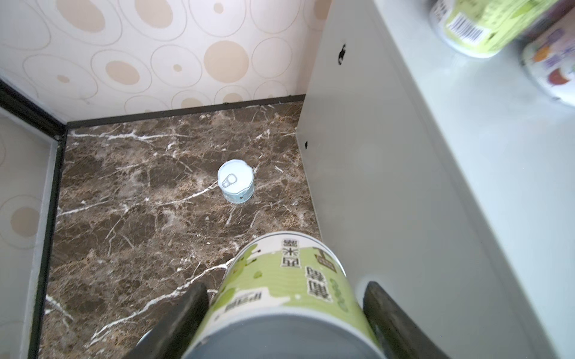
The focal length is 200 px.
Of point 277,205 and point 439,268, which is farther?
point 277,205

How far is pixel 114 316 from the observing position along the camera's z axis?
36.7 centimetres

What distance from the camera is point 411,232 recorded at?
0.19 metres

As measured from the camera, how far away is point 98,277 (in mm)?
385

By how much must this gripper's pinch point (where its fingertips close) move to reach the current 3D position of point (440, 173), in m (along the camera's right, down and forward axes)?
(0.119, -0.056, 0.059)

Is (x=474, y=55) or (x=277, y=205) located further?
(x=277, y=205)

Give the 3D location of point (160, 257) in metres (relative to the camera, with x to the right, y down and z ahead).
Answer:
(-0.253, 0.148, 0.409)

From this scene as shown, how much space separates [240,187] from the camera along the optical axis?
1.365ft

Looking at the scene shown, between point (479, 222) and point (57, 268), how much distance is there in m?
0.63

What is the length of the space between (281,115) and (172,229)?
37.8cm

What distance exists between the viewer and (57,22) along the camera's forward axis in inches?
13.37

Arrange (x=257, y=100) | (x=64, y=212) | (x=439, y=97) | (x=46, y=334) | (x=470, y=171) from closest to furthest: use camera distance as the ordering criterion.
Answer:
(x=470, y=171), (x=439, y=97), (x=46, y=334), (x=64, y=212), (x=257, y=100)

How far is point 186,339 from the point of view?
0.246 feet

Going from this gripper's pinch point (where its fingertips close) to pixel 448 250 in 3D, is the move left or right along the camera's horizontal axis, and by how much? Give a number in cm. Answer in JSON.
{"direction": "right", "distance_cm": 12.7}

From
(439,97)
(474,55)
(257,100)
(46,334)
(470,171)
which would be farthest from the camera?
(257,100)

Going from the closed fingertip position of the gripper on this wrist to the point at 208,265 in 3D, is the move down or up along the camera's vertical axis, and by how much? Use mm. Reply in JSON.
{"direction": "down", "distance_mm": 114}

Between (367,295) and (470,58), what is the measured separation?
0.22 meters

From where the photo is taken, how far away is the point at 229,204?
462 millimetres

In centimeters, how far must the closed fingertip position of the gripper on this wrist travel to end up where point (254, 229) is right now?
36.5

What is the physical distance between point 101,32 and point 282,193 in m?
0.45

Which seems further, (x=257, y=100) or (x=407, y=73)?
(x=257, y=100)

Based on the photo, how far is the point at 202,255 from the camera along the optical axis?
41.8 cm

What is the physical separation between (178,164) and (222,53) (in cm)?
26.2

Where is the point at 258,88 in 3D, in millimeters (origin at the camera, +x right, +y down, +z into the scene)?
(-74, -243, 573)

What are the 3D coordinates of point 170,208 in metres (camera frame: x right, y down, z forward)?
(-0.252, 0.059, 0.444)

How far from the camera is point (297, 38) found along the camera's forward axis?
0.47 metres

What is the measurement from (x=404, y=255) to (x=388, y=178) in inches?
2.93
